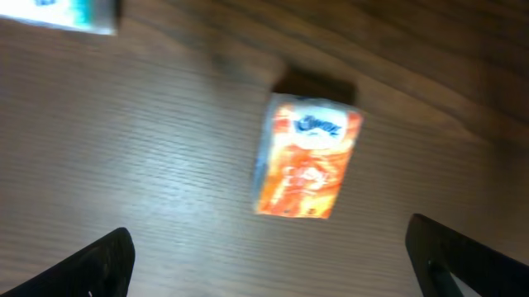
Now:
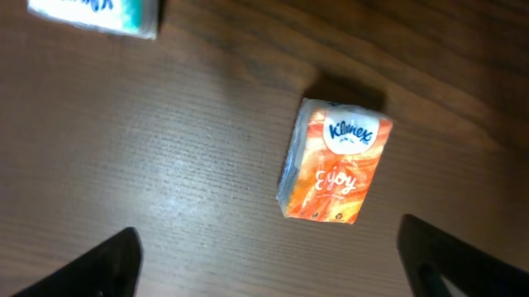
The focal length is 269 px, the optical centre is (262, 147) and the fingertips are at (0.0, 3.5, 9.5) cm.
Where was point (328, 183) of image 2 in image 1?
[298, 179]
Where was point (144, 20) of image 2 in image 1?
[93, 15]
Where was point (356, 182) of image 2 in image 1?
[327, 177]
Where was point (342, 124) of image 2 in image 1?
[309, 119]
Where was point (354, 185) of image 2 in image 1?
[325, 180]
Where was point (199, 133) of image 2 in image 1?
[167, 131]
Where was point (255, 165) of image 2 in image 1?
[227, 162]
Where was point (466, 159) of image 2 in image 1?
[444, 151]
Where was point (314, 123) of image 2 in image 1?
[280, 118]
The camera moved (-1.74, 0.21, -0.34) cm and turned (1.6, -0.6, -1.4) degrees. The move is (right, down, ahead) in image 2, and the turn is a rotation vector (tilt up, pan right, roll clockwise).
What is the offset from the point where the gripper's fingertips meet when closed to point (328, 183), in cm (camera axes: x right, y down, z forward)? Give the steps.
Same point in image 1: (298, 179)
Lens distortion: small
Corrected for the turn = (298, 179) rotated by (-1.6, 0.6, 1.4) degrees = (300, 188)
Disparity in x = 300 - 328 = -28 px
Pixels from centre = 300 - 262 = 38 px
Depth = (focal length * move right - pixels from centre * move ahead) / disparity = (269 * (-1.74) - 38 * (-0.34)) / (-28) = (-468.06 - (-12.92)) / (-28) = -455.14 / (-28) = 16.3 cm
Right of the camera = (x - centre x) * depth / focal length = (328 - 262) * 16.3 / 269 = 4.0 cm
Down from the camera = (y - centre y) * depth / focal length = (183 - 147) * 16.3 / 269 = 2.2 cm
From the fingertips = (right, down, depth) - fingertips = (4.0, 2.2, 16.3) - (0.0, 3.5, 9.5) = (4.0, -1.3, 6.8) cm
Between the fingers? no
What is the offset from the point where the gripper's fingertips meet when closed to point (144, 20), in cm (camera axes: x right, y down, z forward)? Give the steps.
Same point in image 1: (93, 15)
Lens distortion: small
Corrected for the turn = (93, 15) rotated by (-1.6, 0.6, 1.4) degrees = (102, 21)
Disparity in x = 102 - 144 = -42 px
Pixels from centre = 102 - 262 = -160 px
Depth = (focal length * move right - pixels from centre * move ahead) / disparity = (269 * (-1.74) - (-160) * (-0.34)) / (-42) = (-468.06 - 54.4) / (-42) = -522.46 / (-42) = 12.4 cm
Right of the camera = (x - centre x) * depth / focal length = (144 - 262) * 12.4 / 269 = -5.4 cm
Down from the camera = (y - centre y) * depth / focal length = (20 - 147) * 12.4 / 269 = -5.9 cm
From the fingertips = (right, down, depth) - fingertips = (-5.4, -5.9, 12.4) - (0.0, 3.5, 9.5) = (-5.4, -9.4, 2.9) cm
Between the fingers? no
